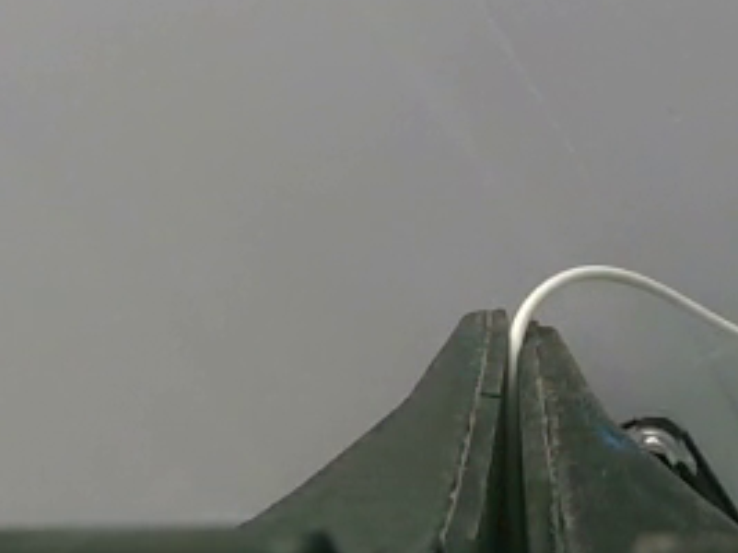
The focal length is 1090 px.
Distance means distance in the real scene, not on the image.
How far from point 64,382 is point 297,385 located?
12.5 centimetres

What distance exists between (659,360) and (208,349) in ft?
0.716

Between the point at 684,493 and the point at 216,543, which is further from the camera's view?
the point at 684,493

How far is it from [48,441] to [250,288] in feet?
0.513

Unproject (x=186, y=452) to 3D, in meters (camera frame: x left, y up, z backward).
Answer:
(0.091, -0.089, -0.581)

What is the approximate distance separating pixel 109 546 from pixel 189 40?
18.25 inches

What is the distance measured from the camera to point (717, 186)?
44.1 cm

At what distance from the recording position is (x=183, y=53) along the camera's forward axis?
0.484 m

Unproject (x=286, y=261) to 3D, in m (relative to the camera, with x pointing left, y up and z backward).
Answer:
(0.037, 0.008, -0.516)

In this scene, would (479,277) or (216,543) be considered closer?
(216,543)

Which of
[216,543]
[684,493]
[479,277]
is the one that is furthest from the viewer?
[479,277]

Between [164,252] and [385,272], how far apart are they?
0.354 feet

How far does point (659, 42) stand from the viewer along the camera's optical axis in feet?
1.386

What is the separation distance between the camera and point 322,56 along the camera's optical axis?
0.467 m

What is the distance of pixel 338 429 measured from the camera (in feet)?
1.803

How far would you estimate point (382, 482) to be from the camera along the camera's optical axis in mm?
88

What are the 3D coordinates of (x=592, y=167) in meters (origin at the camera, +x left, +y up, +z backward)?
(-0.096, 0.046, -0.454)

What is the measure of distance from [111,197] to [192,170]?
0.044 metres

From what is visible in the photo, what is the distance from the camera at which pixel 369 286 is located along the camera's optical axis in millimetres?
509

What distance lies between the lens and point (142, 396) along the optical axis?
0.573 m

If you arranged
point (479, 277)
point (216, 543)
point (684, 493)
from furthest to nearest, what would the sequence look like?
point (479, 277) → point (684, 493) → point (216, 543)

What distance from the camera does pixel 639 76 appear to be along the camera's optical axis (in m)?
0.431
